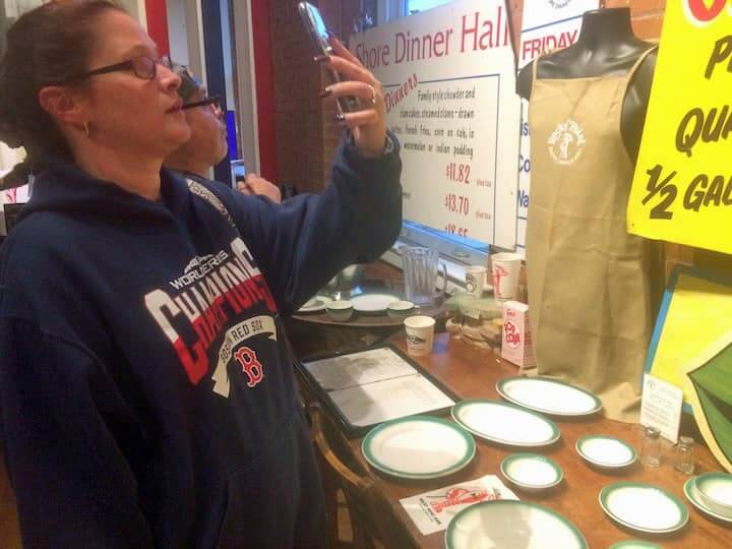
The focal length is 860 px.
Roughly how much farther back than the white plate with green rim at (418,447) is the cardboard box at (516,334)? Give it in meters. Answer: 0.33 m.
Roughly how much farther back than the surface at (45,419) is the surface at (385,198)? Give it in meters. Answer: 0.49 m.
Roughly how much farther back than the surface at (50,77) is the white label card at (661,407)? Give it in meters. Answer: 0.27 m.
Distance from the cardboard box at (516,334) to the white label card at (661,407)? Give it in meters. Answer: 0.45 m.
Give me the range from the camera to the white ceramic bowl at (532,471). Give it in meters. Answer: 1.68 m.
